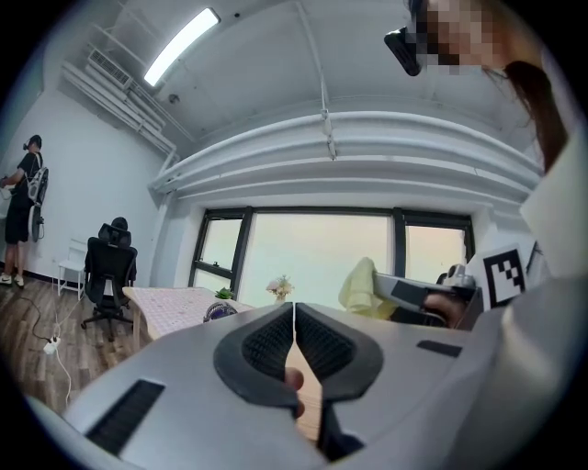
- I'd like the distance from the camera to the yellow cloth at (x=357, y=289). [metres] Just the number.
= 0.15
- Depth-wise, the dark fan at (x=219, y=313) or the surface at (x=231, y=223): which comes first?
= dark fan at (x=219, y=313)
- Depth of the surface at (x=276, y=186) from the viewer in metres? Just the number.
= 1.38
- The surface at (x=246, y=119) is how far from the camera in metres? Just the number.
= 1.80
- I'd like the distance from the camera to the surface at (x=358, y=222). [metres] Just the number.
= 1.34
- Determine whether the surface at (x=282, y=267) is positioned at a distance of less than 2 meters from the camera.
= Yep.
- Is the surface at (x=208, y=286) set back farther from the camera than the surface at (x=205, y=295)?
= Yep.
